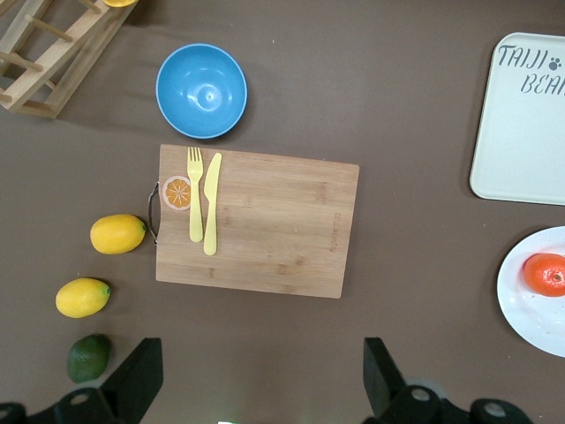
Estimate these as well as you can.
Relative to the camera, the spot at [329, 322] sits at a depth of 25.0 inches.
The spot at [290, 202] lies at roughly 22.8 inches from the camera.
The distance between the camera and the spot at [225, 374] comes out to 25.6 inches.
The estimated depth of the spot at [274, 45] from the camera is 21.5 inches.
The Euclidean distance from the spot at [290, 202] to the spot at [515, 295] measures 17.8 inches.
